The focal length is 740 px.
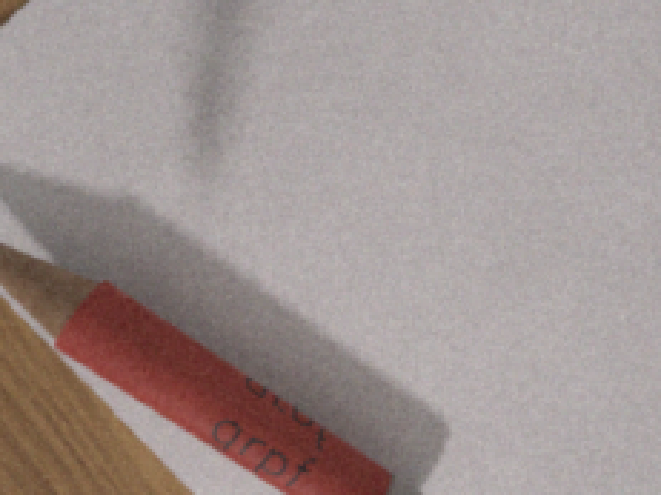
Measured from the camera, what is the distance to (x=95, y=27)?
0.15 meters

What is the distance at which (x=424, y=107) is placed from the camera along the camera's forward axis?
15.1 cm

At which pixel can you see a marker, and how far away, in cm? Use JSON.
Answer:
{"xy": [207, 396], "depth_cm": 15.1}

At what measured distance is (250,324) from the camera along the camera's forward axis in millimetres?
164

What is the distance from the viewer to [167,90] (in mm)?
155

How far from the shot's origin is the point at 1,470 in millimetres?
180

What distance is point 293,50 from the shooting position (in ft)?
0.49

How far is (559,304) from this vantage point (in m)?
0.16

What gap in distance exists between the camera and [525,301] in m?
0.16
